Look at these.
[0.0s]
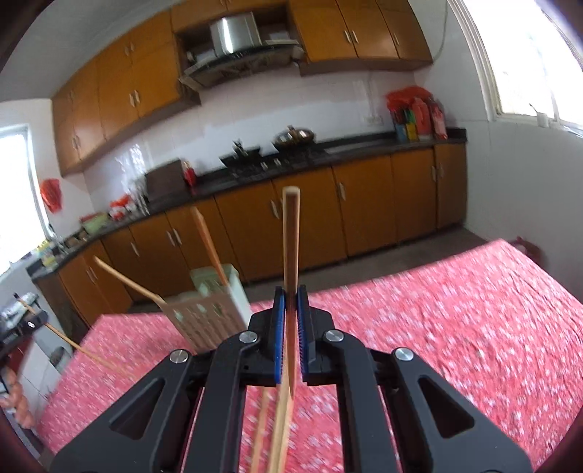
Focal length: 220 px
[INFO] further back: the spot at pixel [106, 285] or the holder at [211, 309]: The spot at pixel [106, 285].
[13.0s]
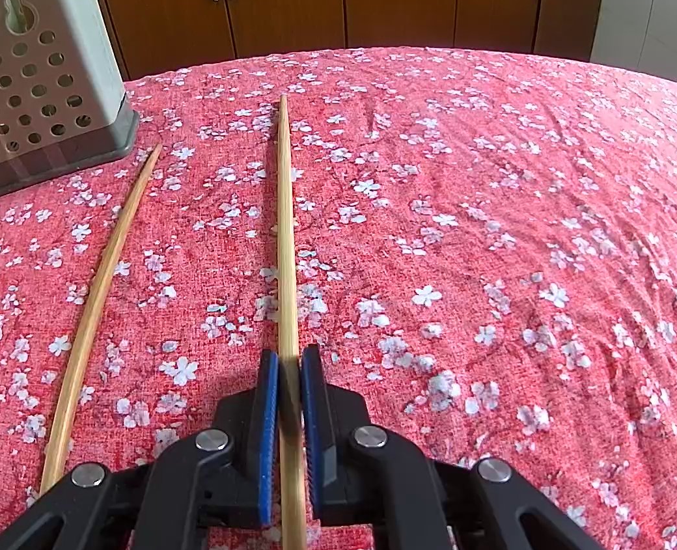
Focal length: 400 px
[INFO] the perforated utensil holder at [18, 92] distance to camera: 0.5 ft.
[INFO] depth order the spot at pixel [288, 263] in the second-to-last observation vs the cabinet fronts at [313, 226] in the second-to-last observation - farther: The cabinet fronts at [313, 226] in the second-to-last observation.
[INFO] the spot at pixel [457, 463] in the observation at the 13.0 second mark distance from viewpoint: 0.4 ft.
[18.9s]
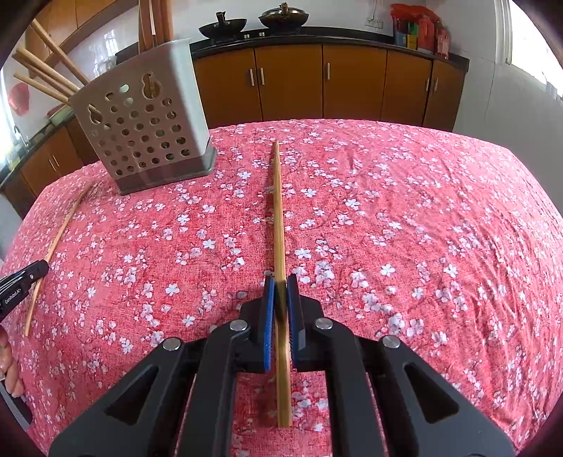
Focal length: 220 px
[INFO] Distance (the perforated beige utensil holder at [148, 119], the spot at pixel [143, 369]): 0.6 ft.
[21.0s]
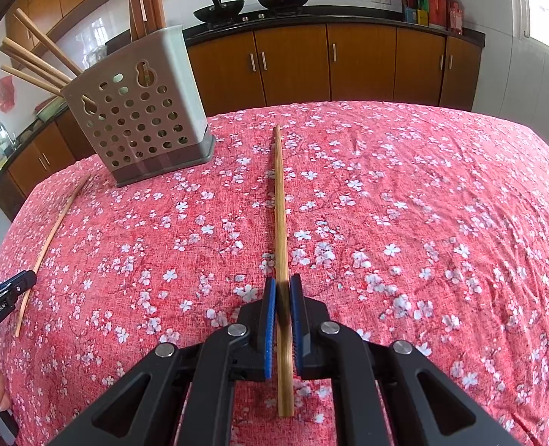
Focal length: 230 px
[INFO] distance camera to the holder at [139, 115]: 0.6 ft.
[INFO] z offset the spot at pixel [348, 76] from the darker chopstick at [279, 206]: 3.0 ft.
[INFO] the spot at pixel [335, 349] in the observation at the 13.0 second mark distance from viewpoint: 0.4 ft.
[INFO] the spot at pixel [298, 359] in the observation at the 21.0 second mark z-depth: 0.2 ft.
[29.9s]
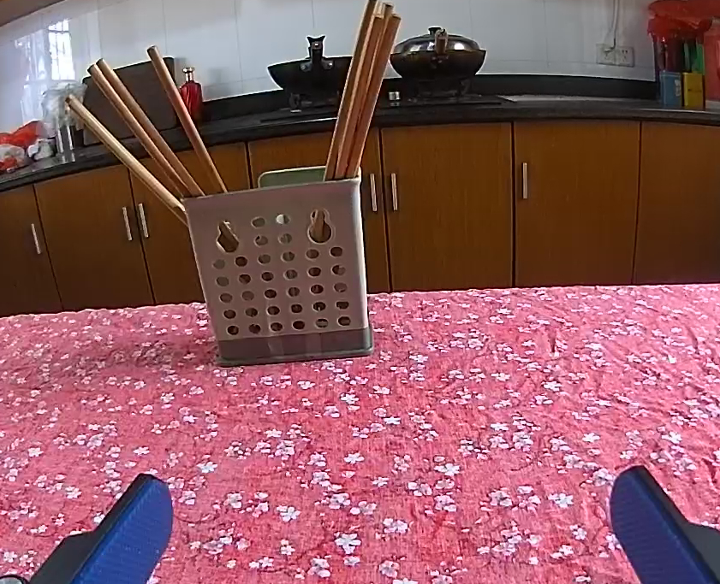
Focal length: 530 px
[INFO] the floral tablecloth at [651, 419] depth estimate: 1.0 ft.
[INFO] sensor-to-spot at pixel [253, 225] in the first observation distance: 4.6 ft.
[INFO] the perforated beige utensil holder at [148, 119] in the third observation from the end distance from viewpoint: 0.5 ft.
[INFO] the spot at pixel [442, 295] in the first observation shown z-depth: 1.1 ft.
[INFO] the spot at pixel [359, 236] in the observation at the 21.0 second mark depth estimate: 0.5 ft.
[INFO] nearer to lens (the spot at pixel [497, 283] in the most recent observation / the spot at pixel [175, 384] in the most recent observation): The spot at pixel [175, 384] in the most recent observation.
